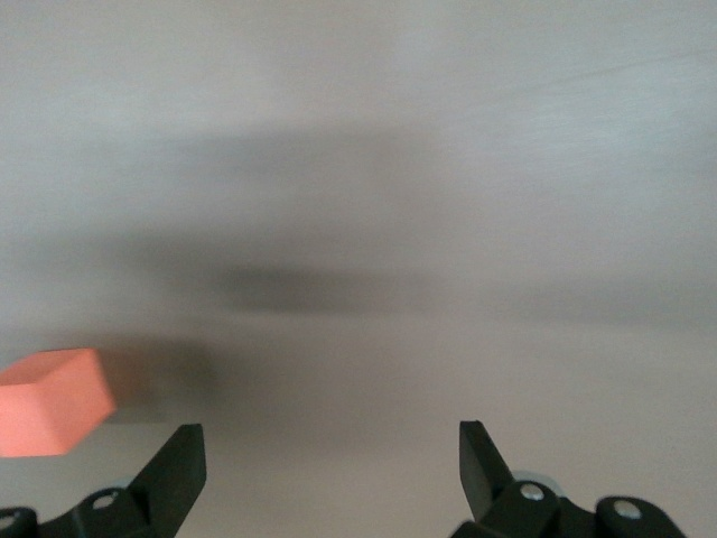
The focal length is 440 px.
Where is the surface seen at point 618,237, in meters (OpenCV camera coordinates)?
(0.170, -0.022, 0.284)

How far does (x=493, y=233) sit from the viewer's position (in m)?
0.296

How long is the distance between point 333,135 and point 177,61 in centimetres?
11.8

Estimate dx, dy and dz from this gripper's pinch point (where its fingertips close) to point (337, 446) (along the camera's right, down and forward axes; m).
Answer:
(-0.009, 0.091, 0.207)

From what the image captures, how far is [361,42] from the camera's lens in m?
0.274

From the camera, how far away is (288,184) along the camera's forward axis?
0.308 metres

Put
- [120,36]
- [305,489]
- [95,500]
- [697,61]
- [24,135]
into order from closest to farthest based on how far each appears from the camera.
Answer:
[95,500], [697,61], [120,36], [24,135], [305,489]

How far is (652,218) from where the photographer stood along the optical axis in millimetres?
278

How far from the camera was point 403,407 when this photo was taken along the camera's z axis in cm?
34.9

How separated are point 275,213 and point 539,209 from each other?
0.183 metres

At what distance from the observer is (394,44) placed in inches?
10.66

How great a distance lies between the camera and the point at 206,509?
416 millimetres

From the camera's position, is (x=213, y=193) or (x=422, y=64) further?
(x=213, y=193)

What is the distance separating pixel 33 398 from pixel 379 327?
0.249 m

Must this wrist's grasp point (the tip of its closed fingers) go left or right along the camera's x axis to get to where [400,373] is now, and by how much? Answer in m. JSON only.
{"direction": "right", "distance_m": 0.041}

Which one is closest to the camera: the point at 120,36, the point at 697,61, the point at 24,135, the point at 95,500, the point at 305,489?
the point at 95,500

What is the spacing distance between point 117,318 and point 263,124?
8.05 inches

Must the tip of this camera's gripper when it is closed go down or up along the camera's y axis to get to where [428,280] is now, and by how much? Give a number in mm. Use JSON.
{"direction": "up", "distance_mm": 53}

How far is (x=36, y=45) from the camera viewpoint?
0.997ft

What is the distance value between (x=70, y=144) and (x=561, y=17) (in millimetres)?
347

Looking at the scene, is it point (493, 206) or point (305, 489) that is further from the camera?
point (305, 489)

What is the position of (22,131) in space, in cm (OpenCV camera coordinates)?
(-25.5, -10.5, 32.4)

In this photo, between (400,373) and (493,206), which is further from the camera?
(400,373)

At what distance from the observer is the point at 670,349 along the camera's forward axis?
0.987ft

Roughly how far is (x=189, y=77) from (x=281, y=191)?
98mm

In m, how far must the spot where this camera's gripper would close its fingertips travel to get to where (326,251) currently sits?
0.172

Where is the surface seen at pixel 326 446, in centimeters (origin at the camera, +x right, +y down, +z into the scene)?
(-3.0, 15.2, 37.3)
